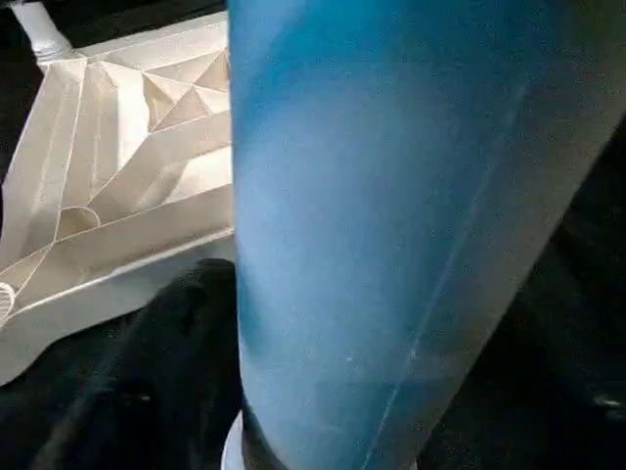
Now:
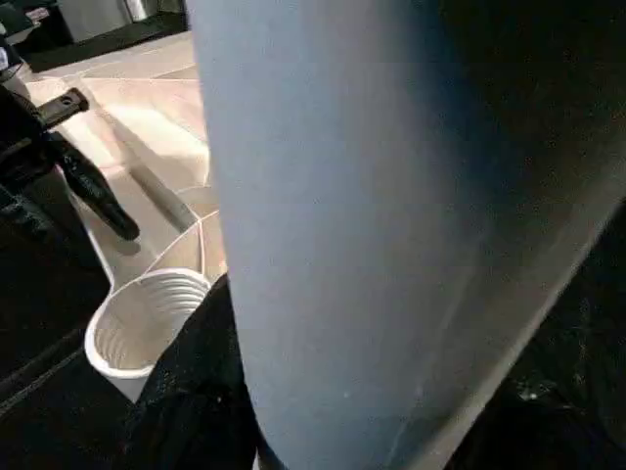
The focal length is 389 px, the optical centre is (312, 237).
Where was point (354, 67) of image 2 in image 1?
out of view
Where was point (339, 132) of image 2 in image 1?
out of view
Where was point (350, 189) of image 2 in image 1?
out of view
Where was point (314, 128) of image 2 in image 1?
out of view
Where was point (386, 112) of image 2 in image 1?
out of view
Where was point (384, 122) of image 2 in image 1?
out of view
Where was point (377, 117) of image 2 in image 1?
out of view
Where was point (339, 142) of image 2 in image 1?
out of view
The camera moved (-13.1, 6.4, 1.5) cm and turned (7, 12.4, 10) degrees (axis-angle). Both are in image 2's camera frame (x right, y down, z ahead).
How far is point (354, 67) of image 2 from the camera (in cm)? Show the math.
Same point in image 1: out of view, so can't triangulate
Estimated depth ≈ 3.8 cm
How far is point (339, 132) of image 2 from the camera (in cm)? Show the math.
Same point in image 1: out of view, so can't triangulate
Estimated depth ≈ 4.2 cm
